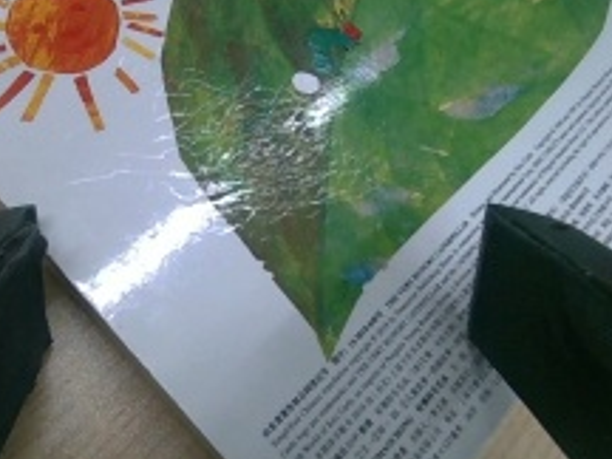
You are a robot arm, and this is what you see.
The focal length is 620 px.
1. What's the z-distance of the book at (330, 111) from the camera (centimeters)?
12.2 cm.
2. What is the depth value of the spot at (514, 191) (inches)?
4.5 in.
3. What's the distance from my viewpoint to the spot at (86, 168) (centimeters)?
10.3 cm.
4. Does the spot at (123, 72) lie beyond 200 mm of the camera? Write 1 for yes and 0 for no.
0
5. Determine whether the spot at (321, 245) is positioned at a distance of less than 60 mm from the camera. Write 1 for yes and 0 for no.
0
